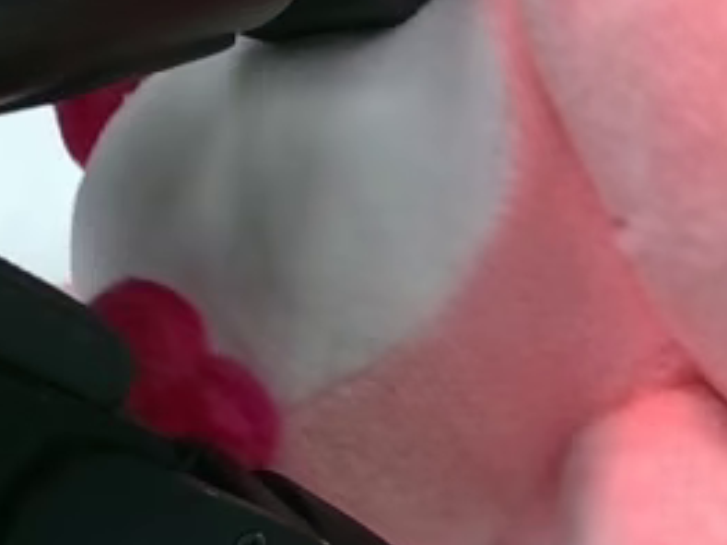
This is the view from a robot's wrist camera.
What depth would a depth sensor at the camera report for pixel (76, 419) (cm)? About 9.0 cm.
Estimate the camera's range to pixel (330, 170). I need it in cm. About 12.1 cm.
Camera-to-pixel (239, 103) range (cm)? About 12.9 cm.
Judging from the image, how far is pixel (76, 419) from pixel (410, 305) (cm)? About 4.1 cm.
How distant is pixel (89, 380) from pixel (330, 170) (cm)? About 4.0 cm.
Is the separation between pixel (73, 408) and the camera under 5 cm? Yes or no? No.
Is pixel (410, 305) or pixel (89, 380) the nearer one? Pixel (89, 380).
